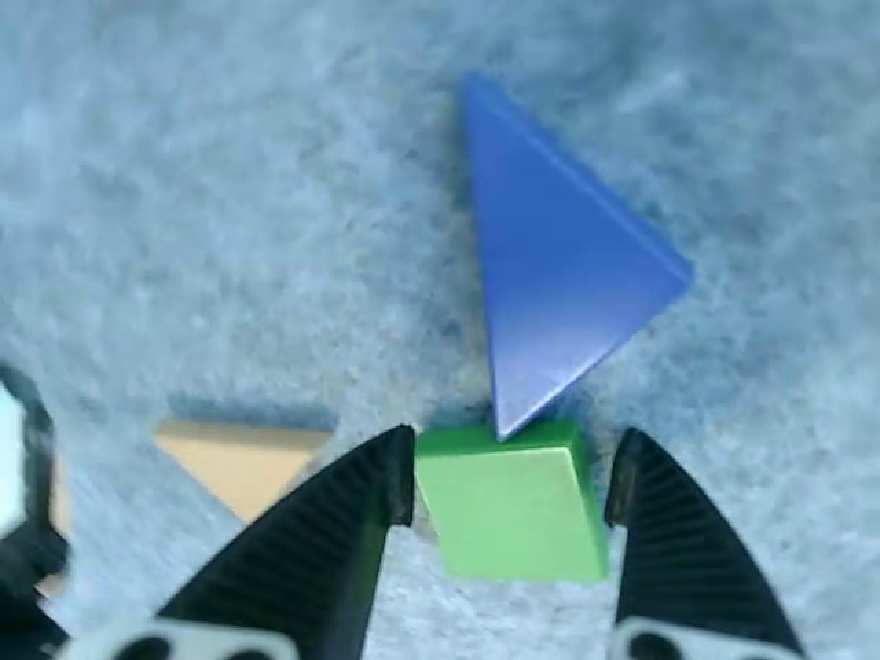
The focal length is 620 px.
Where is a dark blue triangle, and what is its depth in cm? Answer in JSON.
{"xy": [557, 266], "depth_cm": 10.2}
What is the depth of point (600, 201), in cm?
9.7
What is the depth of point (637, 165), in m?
0.101
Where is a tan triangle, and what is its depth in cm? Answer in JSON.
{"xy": [242, 464], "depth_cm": 14.4}
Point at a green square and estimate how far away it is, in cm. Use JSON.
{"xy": [512, 506], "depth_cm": 12.4}
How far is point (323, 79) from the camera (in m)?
0.109
